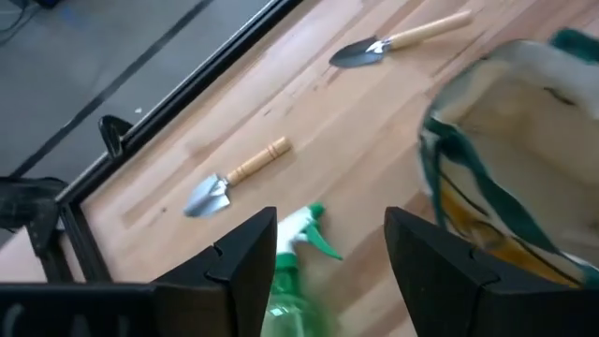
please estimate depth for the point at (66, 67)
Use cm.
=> 205.9 centimetres.
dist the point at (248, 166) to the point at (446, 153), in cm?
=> 25.8 centimetres.
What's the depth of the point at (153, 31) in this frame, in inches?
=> 75.2 inches.
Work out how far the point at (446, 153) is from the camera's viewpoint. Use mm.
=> 209 millimetres.
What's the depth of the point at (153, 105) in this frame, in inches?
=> 68.3 inches.
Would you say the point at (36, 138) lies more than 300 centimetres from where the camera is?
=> No.
